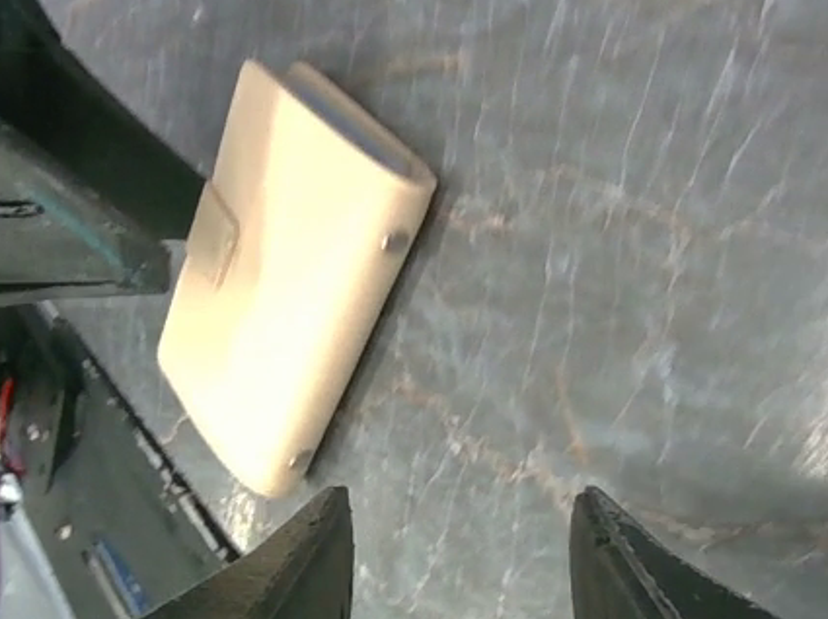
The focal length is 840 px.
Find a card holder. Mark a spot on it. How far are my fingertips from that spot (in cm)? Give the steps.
Where the fingertips would meet: pixel (459, 502), depth ≈ 15.0 cm
Card holder: pixel (316, 199), depth ≈ 21.6 cm
Forward = object depth − fingertip depth = 21.6 − 15.0 = 6.6 cm
Right of the fingertips ≈ -3.8 cm
Down from the fingertips ≈ -7.0 cm
Total distance = √(forward² + right² + down²) = √(6.6² + (-3.8)² + (-7.0)²) = 10.3 cm
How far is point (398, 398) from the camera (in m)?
0.225
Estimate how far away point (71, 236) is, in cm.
21.6
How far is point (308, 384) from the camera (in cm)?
22.9
